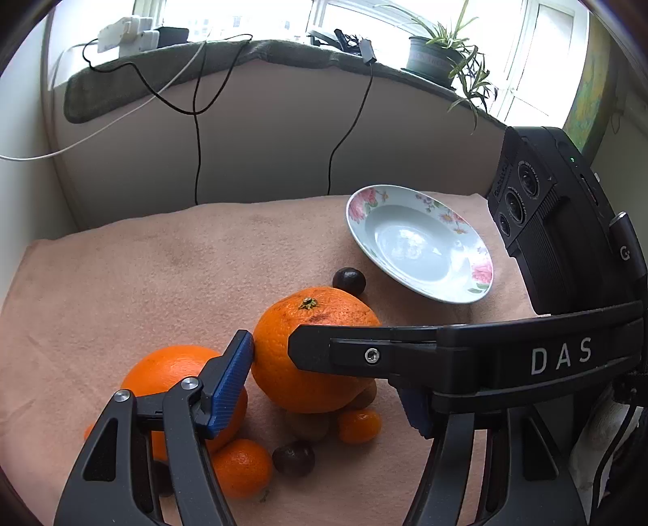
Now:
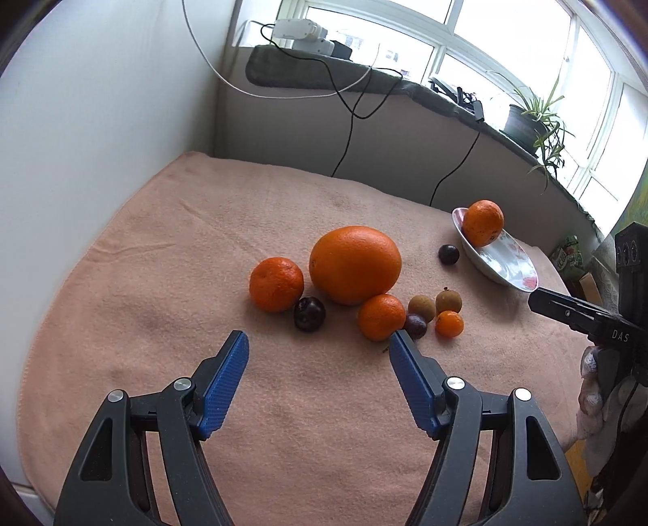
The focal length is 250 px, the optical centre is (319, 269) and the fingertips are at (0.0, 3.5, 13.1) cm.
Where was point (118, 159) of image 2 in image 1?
out of view
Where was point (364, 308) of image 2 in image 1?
[216, 473]
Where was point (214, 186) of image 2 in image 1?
[48, 294]
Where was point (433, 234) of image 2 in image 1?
[323, 249]
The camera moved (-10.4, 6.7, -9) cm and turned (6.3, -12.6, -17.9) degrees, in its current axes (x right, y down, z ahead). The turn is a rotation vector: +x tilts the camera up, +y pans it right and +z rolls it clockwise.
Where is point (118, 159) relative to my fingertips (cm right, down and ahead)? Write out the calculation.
Match in image 1: out of view, so can't triangulate
Estimated depth ≈ 17.4 cm
Right of the camera ≈ -20.7 cm
Down from the camera ≈ -11.3 cm
Offset = (right, down, depth) − fingertips = (-20.7, -11.3, 17.4) − (0.0, 3.5, 13.1) = (-20.7, -14.8, 4.3) cm
Between the fingers? no
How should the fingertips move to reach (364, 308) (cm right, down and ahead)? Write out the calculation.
Match in image 1: (216, 473)
Lens distortion: too large to triangulate
Estimated depth ≈ 18.0 cm
Right of the camera = (x − centre x) × depth / focal length = (364 − 319) × 18.0 / 250 = 3.2 cm
Down from the camera = (y − centre y) × depth / focal length = (308 − 269) × 18.0 / 250 = 2.8 cm
Offset = (right, down, depth) − fingertips = (3.2, 2.8, 18.0) − (0.0, 3.5, 13.1) = (3.2, -0.7, 4.9) cm
Between the fingers? no
